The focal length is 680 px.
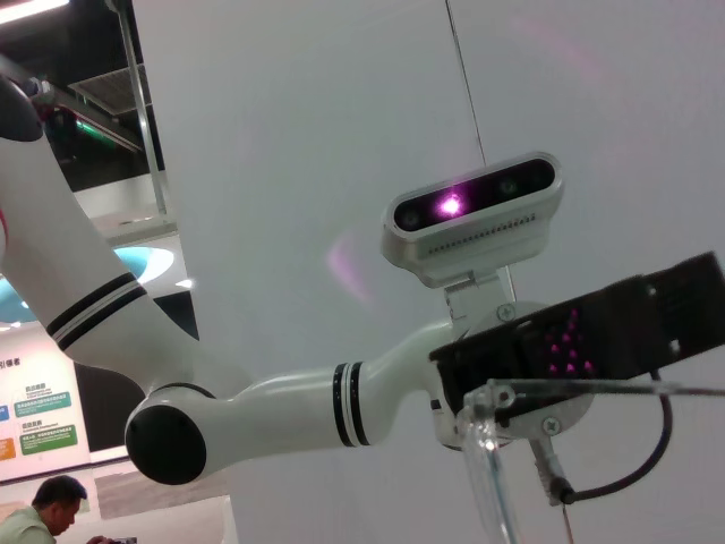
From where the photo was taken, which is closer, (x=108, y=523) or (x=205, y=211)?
(x=205, y=211)

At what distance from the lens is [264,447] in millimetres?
473

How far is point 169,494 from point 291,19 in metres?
3.904

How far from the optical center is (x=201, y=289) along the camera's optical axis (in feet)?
2.805

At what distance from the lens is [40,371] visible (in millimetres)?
5484

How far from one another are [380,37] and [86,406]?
5.180 meters

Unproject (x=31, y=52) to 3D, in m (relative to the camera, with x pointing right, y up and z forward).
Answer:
(-1.994, 1.309, 4.077)

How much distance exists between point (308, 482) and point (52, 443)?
5.299 m

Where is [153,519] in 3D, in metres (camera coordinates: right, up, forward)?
(-1.290, -1.459, 4.129)

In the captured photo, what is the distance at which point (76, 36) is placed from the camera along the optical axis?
4.049m

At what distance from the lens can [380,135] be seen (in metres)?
0.835

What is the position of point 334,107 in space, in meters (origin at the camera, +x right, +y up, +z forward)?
(-0.043, 0.207, 0.846)

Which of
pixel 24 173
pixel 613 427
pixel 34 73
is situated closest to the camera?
pixel 24 173

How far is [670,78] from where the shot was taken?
0.785 m

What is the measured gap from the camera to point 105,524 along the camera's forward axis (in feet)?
14.031

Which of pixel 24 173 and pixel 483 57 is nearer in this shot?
pixel 24 173

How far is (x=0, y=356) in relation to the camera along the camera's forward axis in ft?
18.169

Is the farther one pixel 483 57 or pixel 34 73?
pixel 34 73

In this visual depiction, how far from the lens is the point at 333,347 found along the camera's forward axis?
0.826m

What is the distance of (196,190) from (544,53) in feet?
1.486

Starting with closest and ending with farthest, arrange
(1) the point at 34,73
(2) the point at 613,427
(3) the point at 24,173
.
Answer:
(3) the point at 24,173 → (2) the point at 613,427 → (1) the point at 34,73

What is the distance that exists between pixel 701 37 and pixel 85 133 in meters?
4.388

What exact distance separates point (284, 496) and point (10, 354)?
17.948 feet
